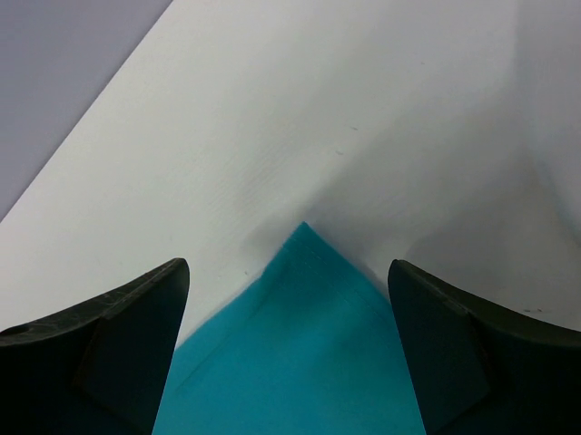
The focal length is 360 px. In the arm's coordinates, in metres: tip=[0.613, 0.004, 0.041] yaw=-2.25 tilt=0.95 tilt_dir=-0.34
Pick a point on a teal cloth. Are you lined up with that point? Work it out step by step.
Teal cloth: at (301, 357)
Going straight down, the gripper lands at: (304, 255)
Error right in the image ~ 0.000 m
Error up in the image ~ -0.050 m
Image right, in the arm's axes = (cos(yaw), sin(yaw)) = (cos(-2.25), sin(-2.25)) = (-0.628, -0.778)
Image up, in the arm's axes = (-sin(yaw), cos(yaw)) = (0.778, -0.628)
Move = error right * image right + error up * image up = 0.000 * (-0.628, -0.778) + (-0.050) * (0.778, -0.628) = (-0.039, 0.031) m
New position = tip + move = (0.613, 0.004) + (-0.039, 0.031) = (0.574, 0.035) m
Length of the move = sqrt((-0.039)**2 + 0.031**2) = 0.050 m
Lined up (within 0.02 m)? 0.050 >= 0.02, so no
